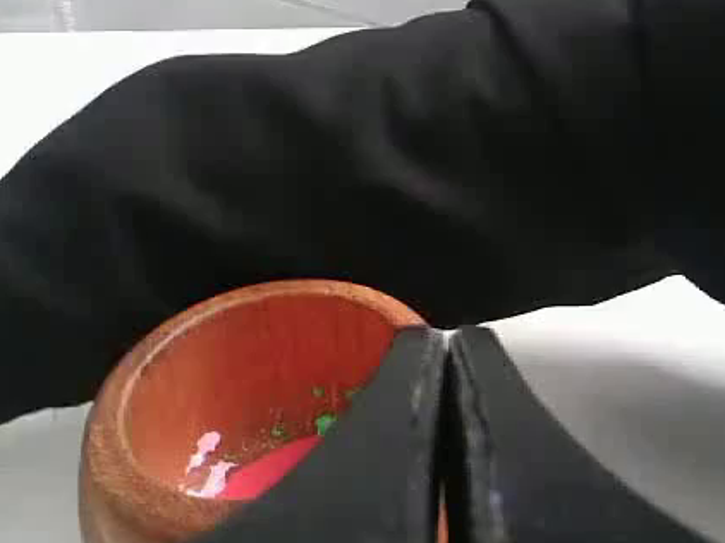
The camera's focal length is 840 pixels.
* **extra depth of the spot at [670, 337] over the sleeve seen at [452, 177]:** 13.2 cm
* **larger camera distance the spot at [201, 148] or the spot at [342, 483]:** the spot at [201, 148]
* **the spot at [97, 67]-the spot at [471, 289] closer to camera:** the spot at [471, 289]
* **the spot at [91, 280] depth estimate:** 25.7 cm
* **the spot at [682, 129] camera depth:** 23.4 cm
